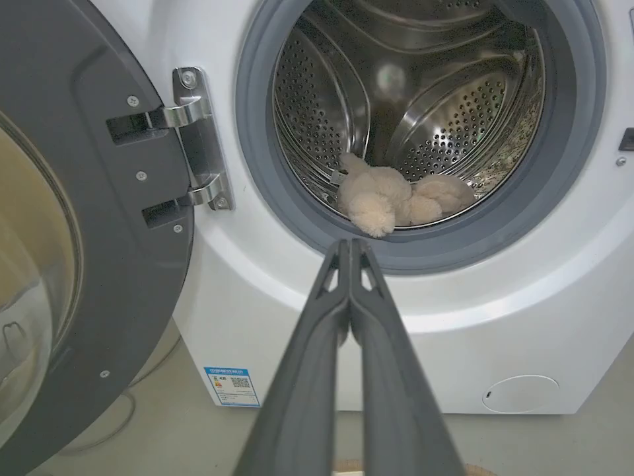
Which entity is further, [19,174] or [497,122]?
[497,122]

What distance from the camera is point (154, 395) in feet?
2.087

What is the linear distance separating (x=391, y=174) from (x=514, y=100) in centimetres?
34.0

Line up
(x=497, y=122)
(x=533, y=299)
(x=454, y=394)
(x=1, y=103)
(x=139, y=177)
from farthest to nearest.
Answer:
1. (x=497, y=122)
2. (x=454, y=394)
3. (x=533, y=299)
4. (x=139, y=177)
5. (x=1, y=103)

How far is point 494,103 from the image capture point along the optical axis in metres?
0.604

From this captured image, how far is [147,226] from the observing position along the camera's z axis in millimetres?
295

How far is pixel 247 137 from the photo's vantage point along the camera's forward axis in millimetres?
321

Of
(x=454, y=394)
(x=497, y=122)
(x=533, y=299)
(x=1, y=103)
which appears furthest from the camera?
(x=497, y=122)

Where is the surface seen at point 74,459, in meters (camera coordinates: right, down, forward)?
(-0.389, 0.356, 0.554)

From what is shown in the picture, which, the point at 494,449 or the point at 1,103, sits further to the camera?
the point at 494,449

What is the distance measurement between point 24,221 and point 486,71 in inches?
27.20

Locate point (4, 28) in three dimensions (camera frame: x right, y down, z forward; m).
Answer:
(-0.183, -0.123, 0.196)

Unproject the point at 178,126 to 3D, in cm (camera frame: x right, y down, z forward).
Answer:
(-11.7, -9.4, 28.6)

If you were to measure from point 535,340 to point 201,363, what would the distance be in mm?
468

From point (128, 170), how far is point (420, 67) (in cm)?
53.8

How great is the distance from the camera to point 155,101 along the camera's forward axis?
0.269m

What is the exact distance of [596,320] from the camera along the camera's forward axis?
1.191 ft

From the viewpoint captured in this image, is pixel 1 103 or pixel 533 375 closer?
pixel 1 103

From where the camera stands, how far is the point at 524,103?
56.9cm

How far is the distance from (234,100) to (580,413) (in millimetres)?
710

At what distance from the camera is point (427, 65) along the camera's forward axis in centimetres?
58.3

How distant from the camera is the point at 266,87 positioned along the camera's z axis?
29.1cm

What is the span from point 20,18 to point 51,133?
68 mm
